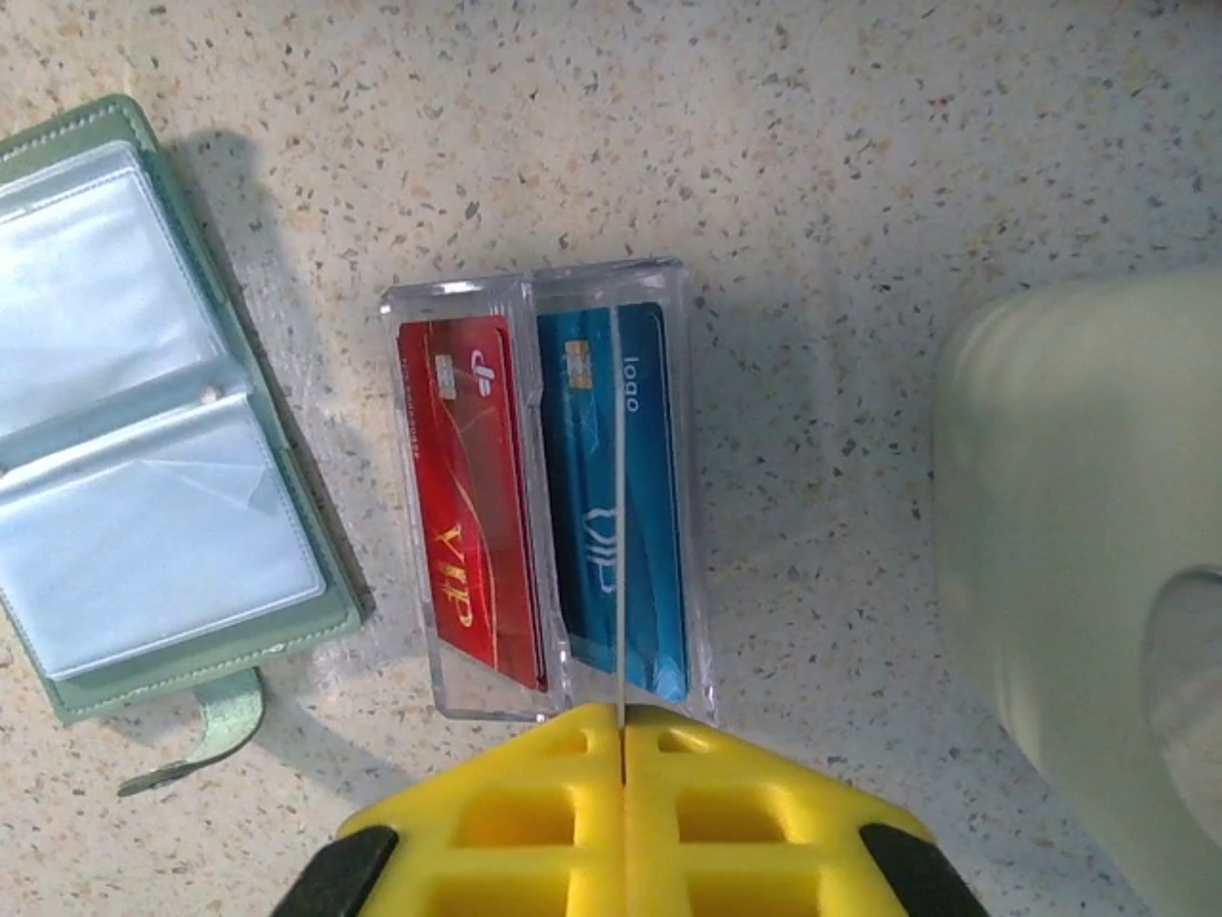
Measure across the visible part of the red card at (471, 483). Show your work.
Physical size ≈ 8.7 cm
Edge pixels: (450, 319), (496, 670)
Size in pixels = √((496 - 450)² + (670 - 319)²) = 354 px
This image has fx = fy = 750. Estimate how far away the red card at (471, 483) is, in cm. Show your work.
Distance from the camera = focal length × physical size / size in pixels = 750 × 8.7 / 354 = 18.4 cm
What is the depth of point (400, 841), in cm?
6.1
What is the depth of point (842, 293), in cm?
20.3
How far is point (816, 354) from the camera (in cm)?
20.7
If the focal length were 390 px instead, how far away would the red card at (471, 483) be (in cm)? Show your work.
Distance from the camera = focal length × physical size / size in pixels = 390 × 8.7 / 354 = 9.6 cm
